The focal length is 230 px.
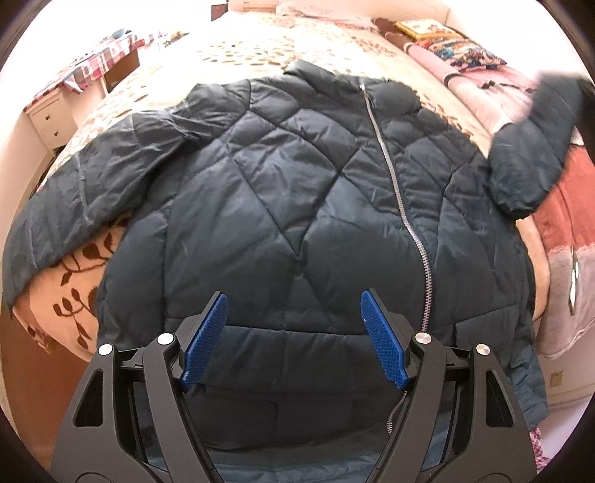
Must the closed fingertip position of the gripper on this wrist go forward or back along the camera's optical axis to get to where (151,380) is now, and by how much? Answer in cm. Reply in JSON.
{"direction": "back", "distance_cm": 8.1}

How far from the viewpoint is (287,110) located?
0.25 meters

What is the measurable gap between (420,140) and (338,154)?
0.17 meters

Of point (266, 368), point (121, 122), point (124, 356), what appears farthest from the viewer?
point (121, 122)

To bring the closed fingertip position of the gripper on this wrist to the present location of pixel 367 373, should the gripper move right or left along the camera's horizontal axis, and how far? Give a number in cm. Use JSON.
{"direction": "right", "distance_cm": 5.4}

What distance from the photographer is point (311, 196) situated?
0.18 meters

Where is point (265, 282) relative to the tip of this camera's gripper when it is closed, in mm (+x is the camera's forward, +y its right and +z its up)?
(17, -19, 6)

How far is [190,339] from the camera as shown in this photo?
0.07 m

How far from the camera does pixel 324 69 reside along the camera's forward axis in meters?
0.30

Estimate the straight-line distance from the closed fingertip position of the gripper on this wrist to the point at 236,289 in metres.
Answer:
0.04

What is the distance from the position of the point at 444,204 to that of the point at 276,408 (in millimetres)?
273

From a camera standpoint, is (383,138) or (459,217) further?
(383,138)

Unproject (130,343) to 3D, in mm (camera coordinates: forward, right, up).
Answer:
(116, -115, -73)

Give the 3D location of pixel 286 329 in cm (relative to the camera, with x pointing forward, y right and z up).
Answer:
(14.2, -0.5, -6.0)

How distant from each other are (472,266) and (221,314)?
0.756 ft

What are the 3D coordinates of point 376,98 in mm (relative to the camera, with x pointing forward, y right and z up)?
(308, 137, 234)

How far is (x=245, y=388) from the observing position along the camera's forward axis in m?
0.13

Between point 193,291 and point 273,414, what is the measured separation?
0.358 feet

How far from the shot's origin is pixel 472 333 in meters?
0.16

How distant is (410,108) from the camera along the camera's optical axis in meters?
0.31

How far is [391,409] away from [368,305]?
5.35 inches

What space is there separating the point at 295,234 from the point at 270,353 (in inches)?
3.32

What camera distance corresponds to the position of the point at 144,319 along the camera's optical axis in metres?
0.12

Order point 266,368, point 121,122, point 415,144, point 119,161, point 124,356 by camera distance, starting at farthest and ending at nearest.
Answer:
point 415,144 → point 121,122 → point 119,161 → point 266,368 → point 124,356

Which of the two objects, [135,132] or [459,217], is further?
[459,217]

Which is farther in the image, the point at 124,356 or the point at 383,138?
the point at 383,138

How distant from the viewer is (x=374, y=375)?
0.459ft
